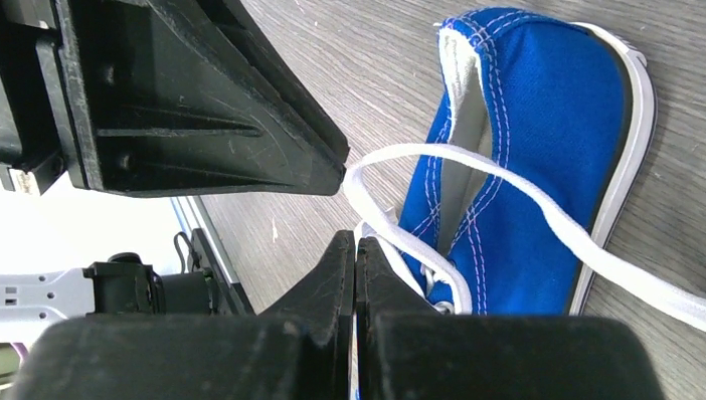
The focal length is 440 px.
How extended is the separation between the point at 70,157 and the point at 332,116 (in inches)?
8.42

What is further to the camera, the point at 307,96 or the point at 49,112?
the point at 307,96

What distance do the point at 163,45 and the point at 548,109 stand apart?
0.120 meters

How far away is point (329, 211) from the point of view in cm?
33.3

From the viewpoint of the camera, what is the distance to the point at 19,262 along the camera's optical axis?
2.355 feet

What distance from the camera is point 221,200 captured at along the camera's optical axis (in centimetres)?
53.1

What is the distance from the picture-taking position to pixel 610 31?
165 mm

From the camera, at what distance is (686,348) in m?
0.147

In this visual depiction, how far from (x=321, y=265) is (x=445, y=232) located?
0.079 m

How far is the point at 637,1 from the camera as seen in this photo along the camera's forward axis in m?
0.157

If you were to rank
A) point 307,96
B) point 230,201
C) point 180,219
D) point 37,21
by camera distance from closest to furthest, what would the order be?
point 37,21 → point 307,96 → point 230,201 → point 180,219

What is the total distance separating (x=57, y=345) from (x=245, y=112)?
0.374 feet

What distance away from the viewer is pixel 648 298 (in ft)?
0.487

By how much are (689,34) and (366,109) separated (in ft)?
0.603

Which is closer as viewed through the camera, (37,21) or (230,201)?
(37,21)

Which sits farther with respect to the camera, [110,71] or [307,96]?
[307,96]

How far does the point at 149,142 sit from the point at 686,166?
184 mm

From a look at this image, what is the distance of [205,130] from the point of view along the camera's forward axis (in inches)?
5.40

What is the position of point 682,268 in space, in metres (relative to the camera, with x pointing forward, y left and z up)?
(0.148, -0.115, -0.024)

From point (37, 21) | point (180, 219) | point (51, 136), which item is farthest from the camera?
point (180, 219)

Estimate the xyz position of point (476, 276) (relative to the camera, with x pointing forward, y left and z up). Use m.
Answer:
(0.172, -0.049, -0.030)

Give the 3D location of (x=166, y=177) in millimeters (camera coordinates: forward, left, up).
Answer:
(148, 63, 8)

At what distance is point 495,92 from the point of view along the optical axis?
0.464ft
